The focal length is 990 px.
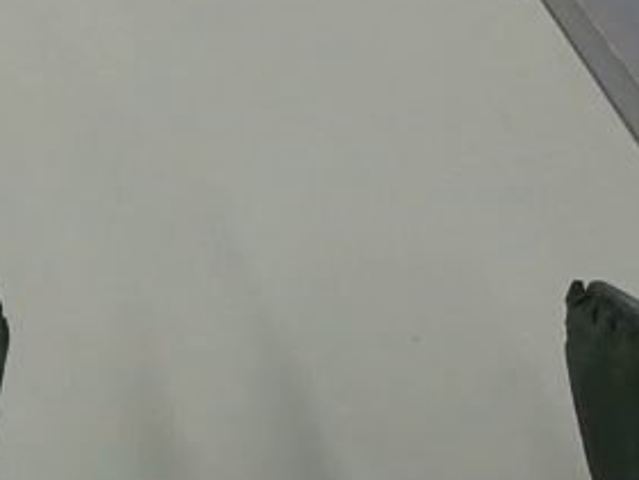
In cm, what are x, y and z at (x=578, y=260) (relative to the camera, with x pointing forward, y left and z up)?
(31.2, -8.1, -0.6)

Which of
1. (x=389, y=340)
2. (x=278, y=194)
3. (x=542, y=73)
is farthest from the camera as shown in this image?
(x=542, y=73)

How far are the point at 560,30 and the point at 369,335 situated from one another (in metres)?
0.17

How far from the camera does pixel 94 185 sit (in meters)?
0.28

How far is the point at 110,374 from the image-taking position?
0.819ft

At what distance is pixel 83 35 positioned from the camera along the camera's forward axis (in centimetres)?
31.9

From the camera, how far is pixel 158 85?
313mm

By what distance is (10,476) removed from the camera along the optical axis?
228 millimetres

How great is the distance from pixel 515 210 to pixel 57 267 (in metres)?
0.14

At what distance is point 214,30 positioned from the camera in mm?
335

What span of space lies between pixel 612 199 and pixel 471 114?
0.06 metres

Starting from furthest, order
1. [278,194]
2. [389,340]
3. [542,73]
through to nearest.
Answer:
[542,73], [278,194], [389,340]

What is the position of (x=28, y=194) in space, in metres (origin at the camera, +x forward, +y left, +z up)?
(0.276, 0.083, 0.013)

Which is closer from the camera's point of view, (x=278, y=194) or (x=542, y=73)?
(x=278, y=194)

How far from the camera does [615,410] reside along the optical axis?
12.9 centimetres

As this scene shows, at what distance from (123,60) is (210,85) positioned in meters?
0.03

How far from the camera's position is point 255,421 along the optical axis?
0.825 feet

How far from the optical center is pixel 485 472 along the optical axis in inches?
10.19

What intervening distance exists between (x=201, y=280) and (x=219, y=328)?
16 mm

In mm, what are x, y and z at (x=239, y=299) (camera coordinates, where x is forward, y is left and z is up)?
(272, 22, -16)

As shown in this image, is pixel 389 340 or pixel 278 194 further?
pixel 278 194

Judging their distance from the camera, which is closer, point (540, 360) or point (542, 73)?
point (540, 360)
